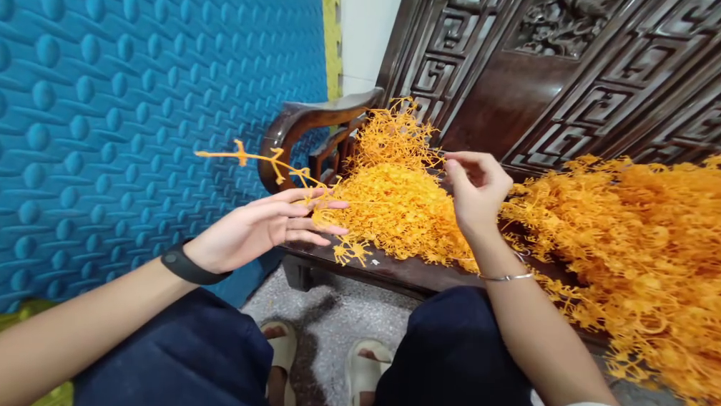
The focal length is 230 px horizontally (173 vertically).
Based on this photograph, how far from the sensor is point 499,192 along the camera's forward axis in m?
0.246

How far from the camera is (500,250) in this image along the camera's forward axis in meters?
0.247

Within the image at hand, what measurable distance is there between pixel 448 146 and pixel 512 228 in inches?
13.14

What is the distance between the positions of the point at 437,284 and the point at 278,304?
0.460m

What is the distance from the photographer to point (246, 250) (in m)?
0.188

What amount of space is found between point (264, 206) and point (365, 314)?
60.1 centimetres

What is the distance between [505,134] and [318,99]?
47.5 cm

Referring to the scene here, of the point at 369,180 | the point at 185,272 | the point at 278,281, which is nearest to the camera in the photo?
the point at 185,272

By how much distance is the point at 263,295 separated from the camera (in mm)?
597

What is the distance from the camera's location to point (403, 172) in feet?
1.555

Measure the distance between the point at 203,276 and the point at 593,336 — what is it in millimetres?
574

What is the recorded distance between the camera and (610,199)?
1.489 ft

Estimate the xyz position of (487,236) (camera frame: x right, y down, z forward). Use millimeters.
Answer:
(137, 48, 251)

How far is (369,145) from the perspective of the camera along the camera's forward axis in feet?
1.737

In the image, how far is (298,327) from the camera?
545 millimetres

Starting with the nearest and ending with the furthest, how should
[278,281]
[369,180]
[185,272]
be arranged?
[185,272]
[369,180]
[278,281]

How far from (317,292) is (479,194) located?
584 millimetres

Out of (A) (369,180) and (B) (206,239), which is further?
(A) (369,180)

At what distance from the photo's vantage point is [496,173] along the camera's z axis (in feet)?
0.819

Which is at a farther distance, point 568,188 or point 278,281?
point 278,281

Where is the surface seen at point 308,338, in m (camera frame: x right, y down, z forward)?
(-0.132, 0.458, 0.529)

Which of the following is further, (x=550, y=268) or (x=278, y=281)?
(x=278, y=281)

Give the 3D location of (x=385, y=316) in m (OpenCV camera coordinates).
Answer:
(0.071, 0.427, 0.610)
